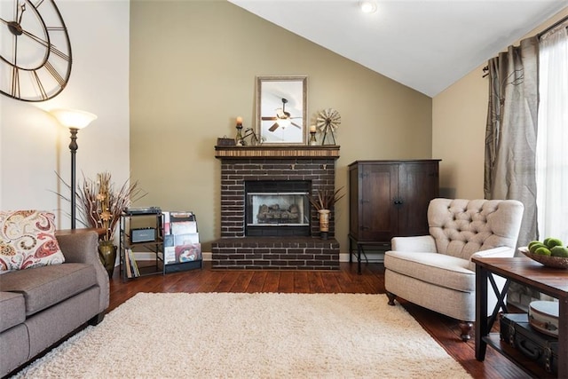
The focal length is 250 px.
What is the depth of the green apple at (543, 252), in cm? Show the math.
Edge pixels: (534, 251), (551, 253)
Physical span: about 8.9 cm
Span in the image = sqrt((551 - 534)^2 + (253 - 251)^2) = 17 px
Depth = focal length * physical span / span in the image = 250 * 8.9 / 17 = 130.9 cm
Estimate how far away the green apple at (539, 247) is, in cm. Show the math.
Edge pixels: (528, 249), (545, 246)
Physical span: about 9.2 cm
Span in the image = sqrt((545 - 528)^2 + (249 - 246)^2) = 17 px
Depth = focal length * physical span / span in the image = 250 * 9.2 / 17 = 135.3 cm
